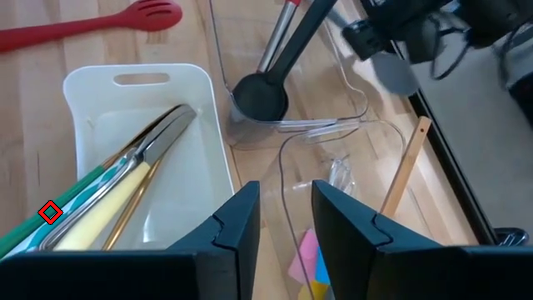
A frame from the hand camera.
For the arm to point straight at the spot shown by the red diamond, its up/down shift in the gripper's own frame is 7 centimetres down.
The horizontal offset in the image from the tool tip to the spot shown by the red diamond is 18 centimetres to the left.
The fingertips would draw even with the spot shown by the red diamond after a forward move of 8 centimetres.
